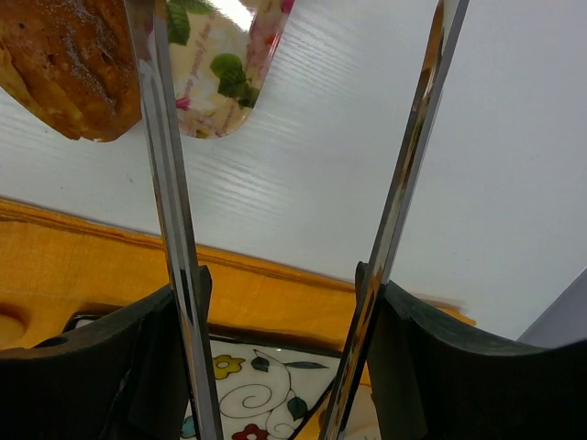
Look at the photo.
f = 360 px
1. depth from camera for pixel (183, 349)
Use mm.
I'd say 104 millimeters.
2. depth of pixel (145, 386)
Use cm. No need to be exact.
That's 8 centimeters.
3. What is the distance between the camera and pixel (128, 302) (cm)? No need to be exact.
Close to 22 centimeters.
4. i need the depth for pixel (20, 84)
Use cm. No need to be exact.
Somewhere near 12 centimeters.
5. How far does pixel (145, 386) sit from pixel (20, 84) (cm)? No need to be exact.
About 11 centimeters, straight-line.
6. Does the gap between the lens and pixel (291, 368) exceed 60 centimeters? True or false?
false
